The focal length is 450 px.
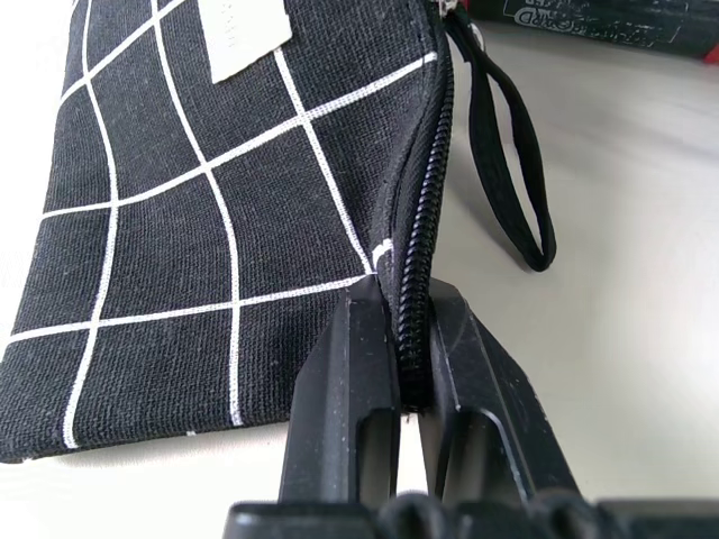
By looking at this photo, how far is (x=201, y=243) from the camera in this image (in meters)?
0.134

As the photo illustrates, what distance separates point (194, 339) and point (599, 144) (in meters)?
0.150

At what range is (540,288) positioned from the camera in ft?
0.444

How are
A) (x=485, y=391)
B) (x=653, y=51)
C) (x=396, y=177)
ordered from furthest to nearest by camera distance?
1. (x=653, y=51)
2. (x=396, y=177)
3. (x=485, y=391)

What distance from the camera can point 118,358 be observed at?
12.2 centimetres

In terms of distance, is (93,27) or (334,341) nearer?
(334,341)

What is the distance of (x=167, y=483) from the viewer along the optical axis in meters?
0.123

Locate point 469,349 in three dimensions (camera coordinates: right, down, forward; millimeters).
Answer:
(17, 12, 67)

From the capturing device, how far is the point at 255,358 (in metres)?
0.111

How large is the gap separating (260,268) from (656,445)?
11.3 cm

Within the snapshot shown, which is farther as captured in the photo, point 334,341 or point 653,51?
point 653,51

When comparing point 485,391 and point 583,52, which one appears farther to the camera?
point 583,52

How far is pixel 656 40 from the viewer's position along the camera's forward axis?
0.173m

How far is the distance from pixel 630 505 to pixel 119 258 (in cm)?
14.5

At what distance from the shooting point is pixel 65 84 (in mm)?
181

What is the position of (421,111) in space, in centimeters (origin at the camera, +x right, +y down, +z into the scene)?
(1.3, -3.2, 9.0)

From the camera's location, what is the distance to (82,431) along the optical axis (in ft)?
0.371

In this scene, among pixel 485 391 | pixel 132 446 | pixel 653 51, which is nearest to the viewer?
pixel 485 391

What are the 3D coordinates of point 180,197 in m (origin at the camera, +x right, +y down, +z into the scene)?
(-0.058, -0.024, 0.142)

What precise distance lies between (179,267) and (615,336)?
0.130 metres

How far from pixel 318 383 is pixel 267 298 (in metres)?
0.057

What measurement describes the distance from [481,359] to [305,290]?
0.191 feet

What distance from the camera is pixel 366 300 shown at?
0.254 feet
